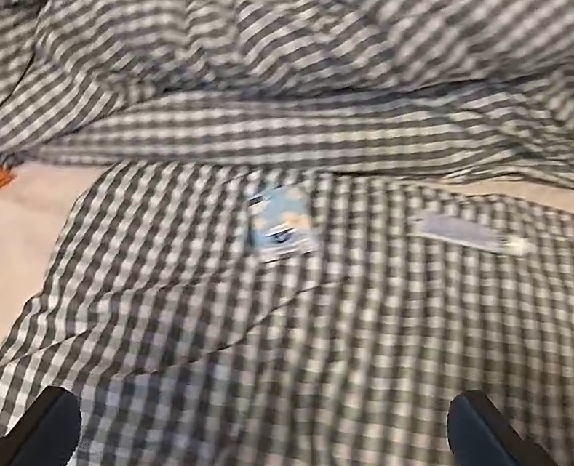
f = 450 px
Q: Compute the norm of the vector from the spot at column 141, row 422 to the pale tube at pixel column 470, row 233. A rough figure will do.
A: 335 millimetres
Q: Between the spot at column 335, row 376 and the spot at column 292, row 179, which is further from where the shot was taken?
A: the spot at column 292, row 179
Q: Say which is nearer to the lens: the spot at column 141, row 422 or the spot at column 121, row 185.
A: the spot at column 141, row 422
Q: Find the real distance, not the image one, between the spot at column 161, row 81 and the small blue-and-white packet at pixel column 281, row 222. A rough figure will do.
A: 227 millimetres
Q: Is the small blue-and-white packet at pixel column 281, row 222 less than 600 millimetres out from the lens? Return a boolean.
A: true
Q: What distance is the pale tube at pixel column 470, row 233 from the camera at? A rough figure will do.
A: 411 millimetres
Q: What's the camera depth reading for the spot at column 162, row 107? A rough figure will do.
A: 462 millimetres
Q: Find the distance between the spot at column 151, row 43 and the camera. A rough figure will do.
A: 422 millimetres
